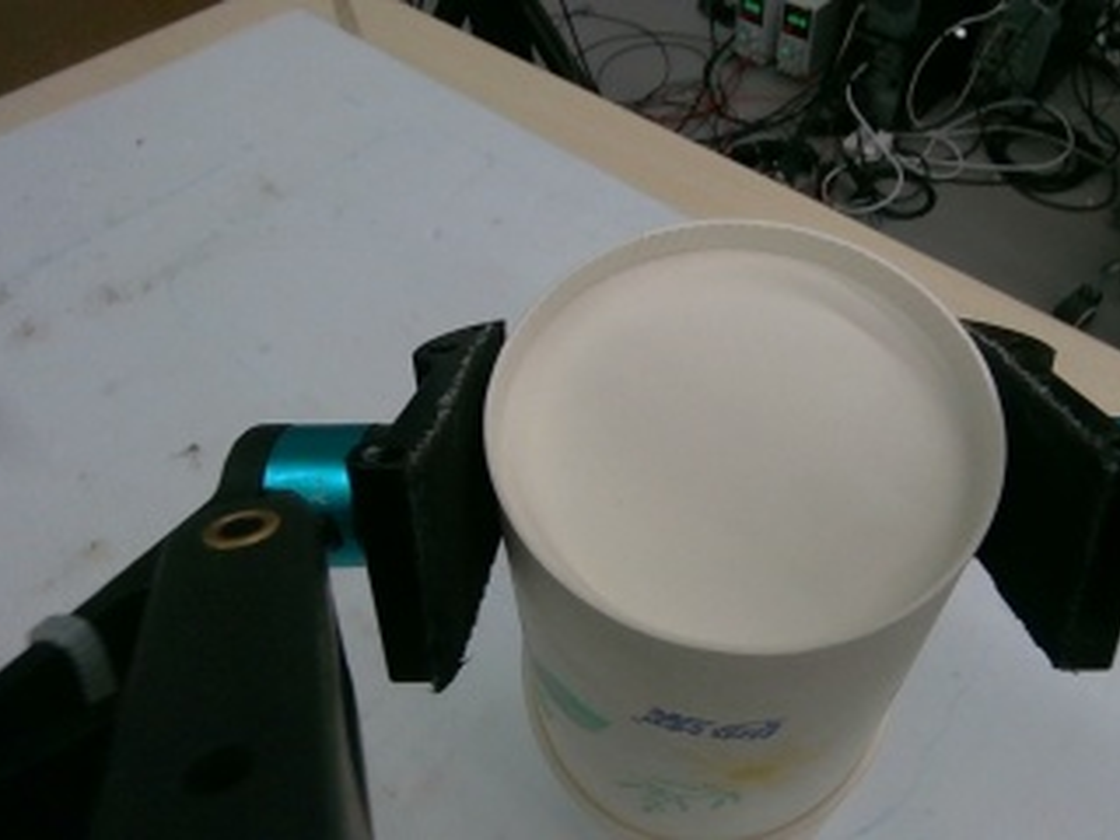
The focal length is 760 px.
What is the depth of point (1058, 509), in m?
0.08
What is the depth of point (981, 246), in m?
1.35
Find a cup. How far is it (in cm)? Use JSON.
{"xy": [743, 432], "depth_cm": 9.0}
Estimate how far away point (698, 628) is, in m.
0.08
